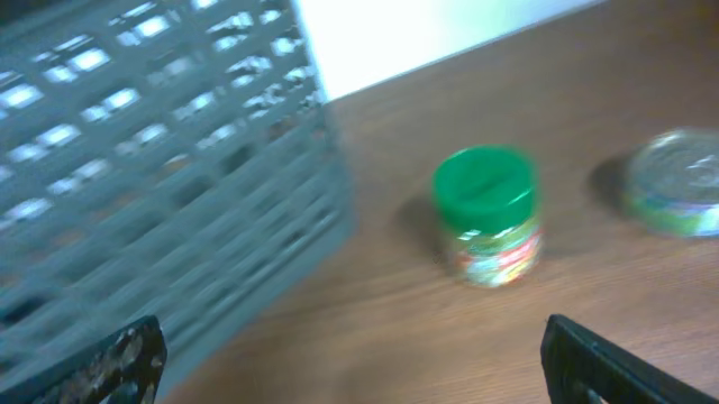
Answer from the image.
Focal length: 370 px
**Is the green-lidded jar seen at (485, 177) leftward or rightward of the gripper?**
Right

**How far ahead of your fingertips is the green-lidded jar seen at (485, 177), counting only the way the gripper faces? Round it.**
15 centimetres

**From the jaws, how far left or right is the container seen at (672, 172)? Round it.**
Right: 22 centimetres

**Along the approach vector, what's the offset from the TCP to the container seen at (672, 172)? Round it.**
17 centimetres

